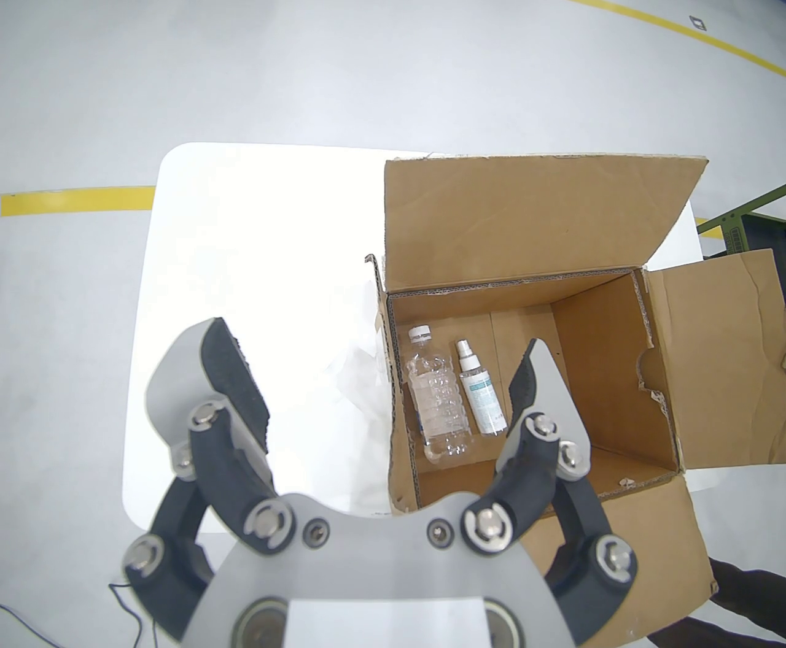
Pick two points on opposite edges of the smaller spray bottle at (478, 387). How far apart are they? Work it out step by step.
Physical span ≈ 14.0 cm
Opposite edges: (461, 340), (496, 435)
Span in the image = √((496 − 461)² + (435 − 340)²) = 101 px
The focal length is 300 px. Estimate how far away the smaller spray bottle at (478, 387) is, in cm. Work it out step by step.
Distance from the camera = focal length × physical span ÷ span in the image = 300 × 14.0 ÷ 101 = 41.6 cm
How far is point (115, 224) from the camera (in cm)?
104.7
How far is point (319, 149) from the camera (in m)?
0.488
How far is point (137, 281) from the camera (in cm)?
101.9
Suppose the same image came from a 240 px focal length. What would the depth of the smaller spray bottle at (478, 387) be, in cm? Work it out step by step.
Distance from the camera = focal length × physical span ÷ span in the image = 240 × 14.0 ÷ 101 = 33.3 cm
